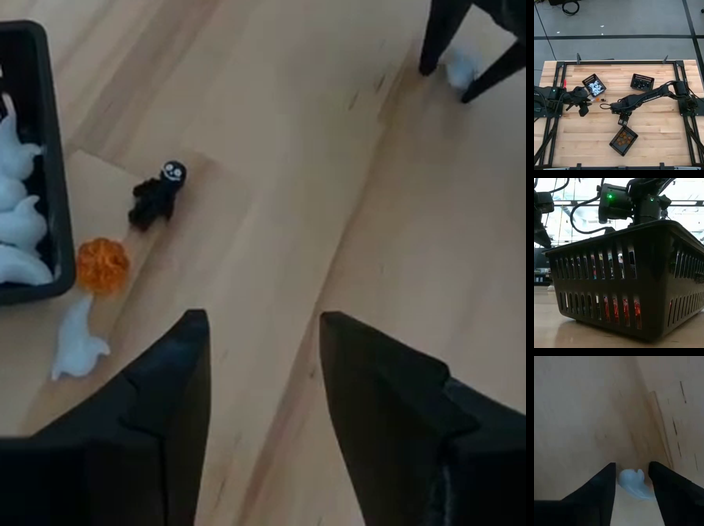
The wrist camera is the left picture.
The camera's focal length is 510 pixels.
Operator: can u tell if the orange pumpkin near 103,265 is left or right of gripper
Robot: left
Operator: The white ghost near 77,341 - up or down from the tool axis in the wrist image?
Robot: down
Operator: In which direction and by how much should the end effector translate sideways to align with the white ghost near 77,341? Don't use digits.
Robot: seventy-three millimetres left
Operator: In the direction the gripper is pointing, how far off is the white ghost near 77,341? Don't use digits.
Robot: eighty-six millimetres
